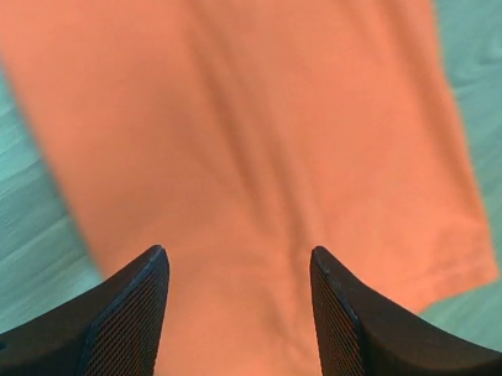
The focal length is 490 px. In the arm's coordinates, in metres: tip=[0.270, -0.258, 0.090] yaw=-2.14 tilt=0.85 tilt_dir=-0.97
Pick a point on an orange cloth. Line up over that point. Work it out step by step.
Orange cloth: pixel (219, 59)
Where the gripper would land: (175, 222)
Error right in the image ≈ 0.021 m
Error up in the image ≈ 0.071 m
Image right, in the arm's axes = (cos(yaw), sin(yaw)) = (cos(-2.14), sin(-2.14)) = (-0.539, -0.842)
Image up, in the arm's axes = (-sin(yaw), cos(yaw)) = (0.842, -0.539)
Move = error right × image right + error up × image up = 0.021 × (-0.539, -0.842) + 0.071 × (0.842, -0.539) = (0.048, -0.056) m
New position = tip + move = (0.270, -0.258) + (0.048, -0.056) = (0.318, -0.314) m
Distance to move = √(0.048² + (-0.056)²) = 0.074 m
Lined up before the move (within 0.02 m)? 0.074 ≥ 0.02, so no
